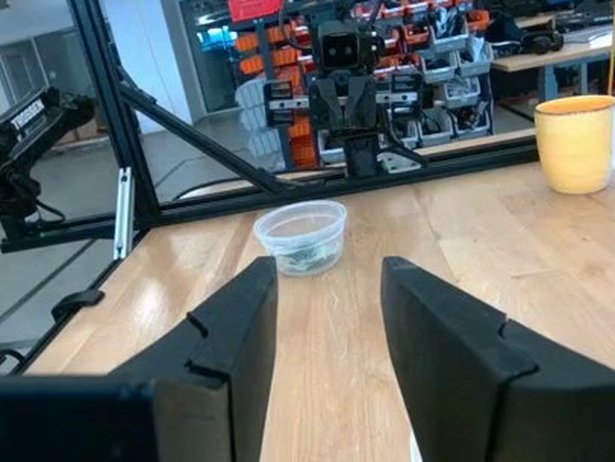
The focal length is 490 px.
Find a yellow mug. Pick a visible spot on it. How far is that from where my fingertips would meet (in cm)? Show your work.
Where the fingertips would meet: at (328, 276), depth ≈ 10.9 cm
Yellow mug: at (582, 121), depth ≈ 52.8 cm
Forward = object depth − fingertip depth = 52.8 − 10.9 = 41.9 cm
Right of the fingertips ≈ 31.7 cm
Down from the fingertips ≈ -9.5 cm
Straight-line distance = √(forward² + right² + down²) = √(41.9² + 31.7² + (-9.5)²) = 53.4 cm
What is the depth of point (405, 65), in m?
2.195
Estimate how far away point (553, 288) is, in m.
0.412
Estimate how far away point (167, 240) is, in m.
0.734
